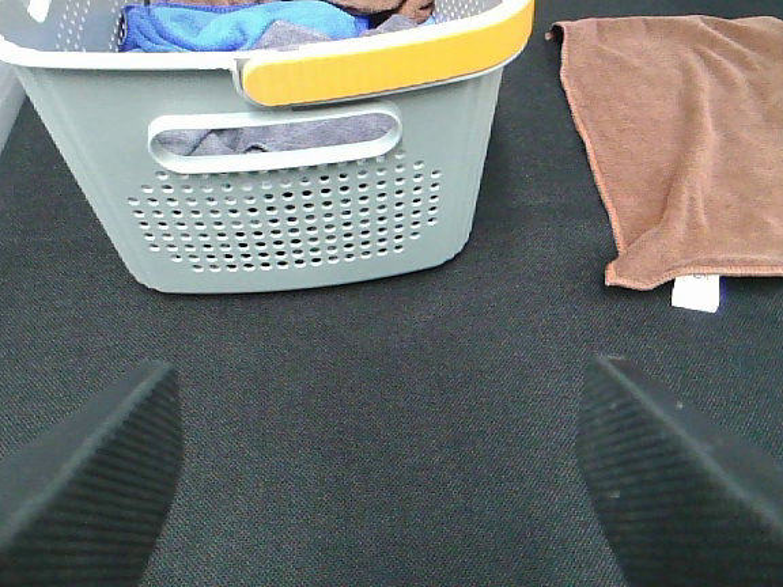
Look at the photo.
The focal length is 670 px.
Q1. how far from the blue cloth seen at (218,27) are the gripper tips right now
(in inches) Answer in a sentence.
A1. Distance is 16.8 inches.

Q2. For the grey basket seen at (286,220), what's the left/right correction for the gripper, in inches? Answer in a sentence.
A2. That's 1.9 inches to the left.

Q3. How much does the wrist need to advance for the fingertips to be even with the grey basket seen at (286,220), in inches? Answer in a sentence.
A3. The grey basket seen at (286,220) is 9.9 inches ahead.

